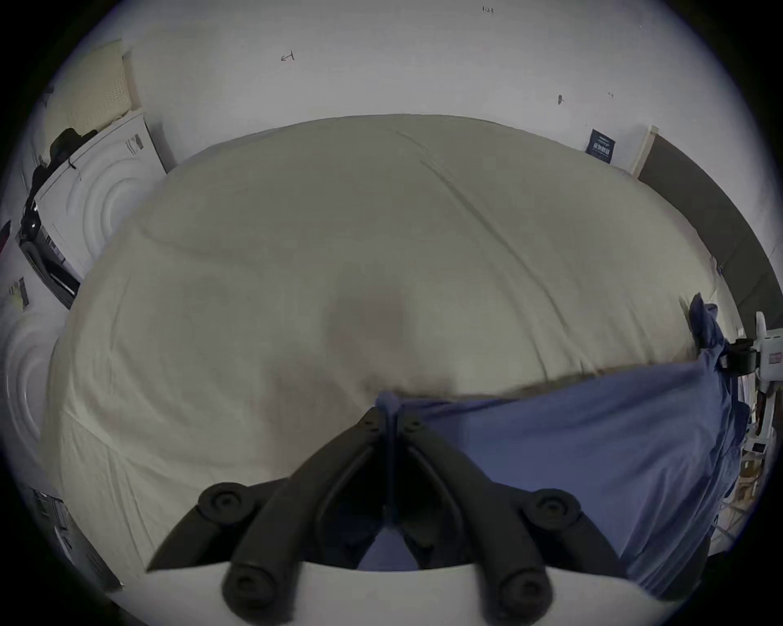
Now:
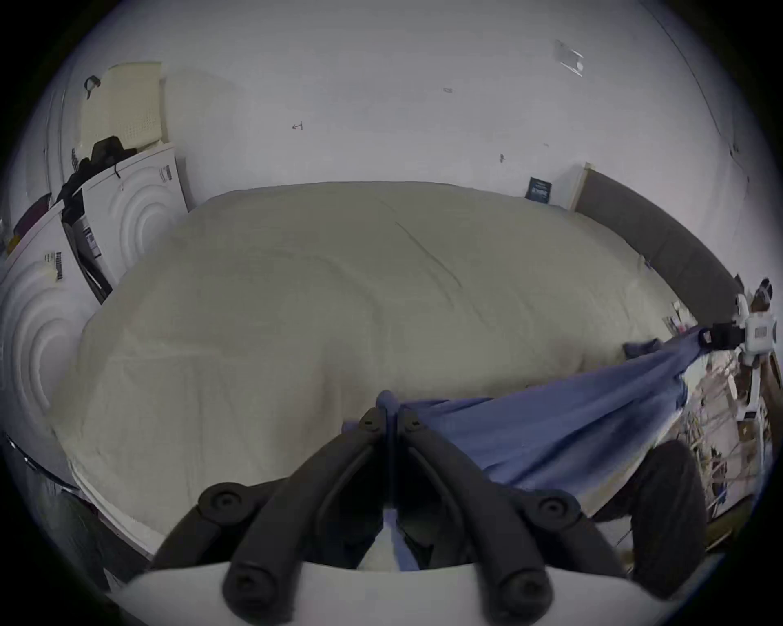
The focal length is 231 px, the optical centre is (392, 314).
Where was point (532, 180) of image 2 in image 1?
[594, 133]
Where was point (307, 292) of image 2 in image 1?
[219, 343]
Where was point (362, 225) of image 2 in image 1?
[362, 170]
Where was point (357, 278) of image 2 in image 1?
[323, 303]
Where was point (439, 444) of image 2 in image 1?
on the gripper
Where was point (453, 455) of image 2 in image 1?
on the gripper
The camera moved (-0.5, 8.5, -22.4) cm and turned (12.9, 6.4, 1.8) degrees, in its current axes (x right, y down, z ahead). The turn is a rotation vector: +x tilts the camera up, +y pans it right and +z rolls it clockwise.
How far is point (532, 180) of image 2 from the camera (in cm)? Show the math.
In image 1: (594, 133)
Lens distortion: too large to triangulate
Depth by eye ≈ 100.7 cm
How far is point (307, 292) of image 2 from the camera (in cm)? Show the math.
In image 1: (219, 343)
Lens distortion: too large to triangulate
Depth by eye ≈ 33.3 cm
